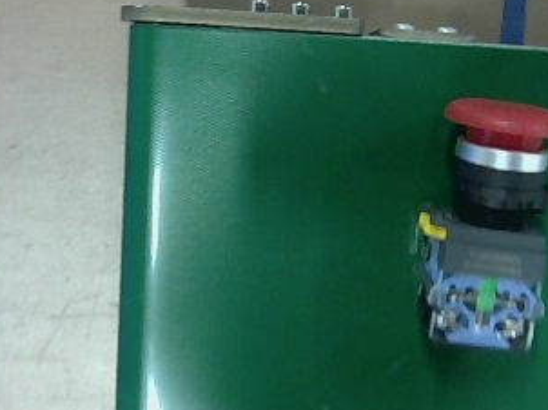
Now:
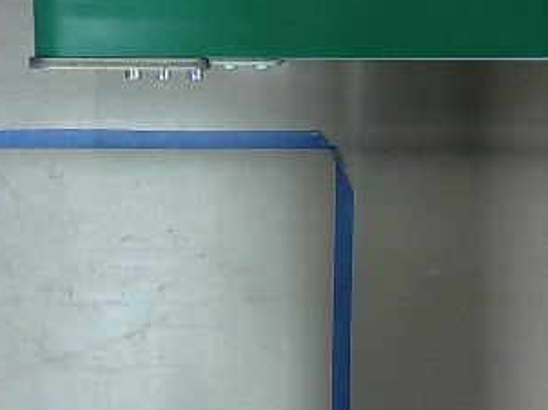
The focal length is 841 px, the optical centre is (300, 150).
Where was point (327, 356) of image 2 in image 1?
out of view
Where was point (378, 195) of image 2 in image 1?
out of view
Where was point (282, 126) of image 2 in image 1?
out of view
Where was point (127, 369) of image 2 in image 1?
out of view
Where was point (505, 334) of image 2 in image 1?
out of view
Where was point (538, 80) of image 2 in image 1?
out of view
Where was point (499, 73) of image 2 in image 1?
out of view
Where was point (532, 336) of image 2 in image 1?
out of view
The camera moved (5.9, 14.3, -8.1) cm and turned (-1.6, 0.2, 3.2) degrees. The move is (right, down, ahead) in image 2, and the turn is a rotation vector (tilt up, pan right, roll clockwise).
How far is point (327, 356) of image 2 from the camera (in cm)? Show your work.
Match in image 1: out of view, so can't triangulate
Depth: about 47.5 cm
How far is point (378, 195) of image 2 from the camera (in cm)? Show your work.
Match in image 1: out of view, so can't triangulate
Depth: about 46.4 cm
